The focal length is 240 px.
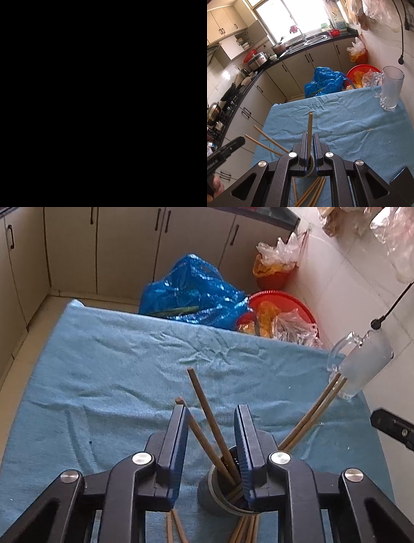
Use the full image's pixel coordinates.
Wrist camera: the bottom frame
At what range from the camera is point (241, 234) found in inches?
44.70

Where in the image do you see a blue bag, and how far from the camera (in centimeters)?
(190, 295), 77.8 centimeters

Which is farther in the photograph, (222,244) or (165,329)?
(222,244)

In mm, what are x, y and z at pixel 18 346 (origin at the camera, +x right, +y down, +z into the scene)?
(-1074, -130, 1068)

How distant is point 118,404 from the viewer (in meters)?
0.352

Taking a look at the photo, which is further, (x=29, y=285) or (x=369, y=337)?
(x=29, y=285)

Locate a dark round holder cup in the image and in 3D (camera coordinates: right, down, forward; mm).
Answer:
[218, 496], at (12, 126, 229)

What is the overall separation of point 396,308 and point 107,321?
2.471ft

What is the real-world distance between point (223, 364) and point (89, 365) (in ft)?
0.800

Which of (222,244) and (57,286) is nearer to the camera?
(222,244)

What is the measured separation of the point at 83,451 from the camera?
29.3cm

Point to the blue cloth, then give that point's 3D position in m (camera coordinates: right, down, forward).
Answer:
(119,369), at (-0.147, -0.006, 0.388)

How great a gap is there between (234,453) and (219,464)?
0.039m

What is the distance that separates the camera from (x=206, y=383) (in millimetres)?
421

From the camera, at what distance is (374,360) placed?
397 mm

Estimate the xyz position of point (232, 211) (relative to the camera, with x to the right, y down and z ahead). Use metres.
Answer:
(0.130, -0.830, 1.028)

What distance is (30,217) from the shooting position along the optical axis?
799 mm

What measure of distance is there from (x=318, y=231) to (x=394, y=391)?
2.613 feet

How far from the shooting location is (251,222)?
42.29 inches

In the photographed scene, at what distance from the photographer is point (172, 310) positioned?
2.343ft
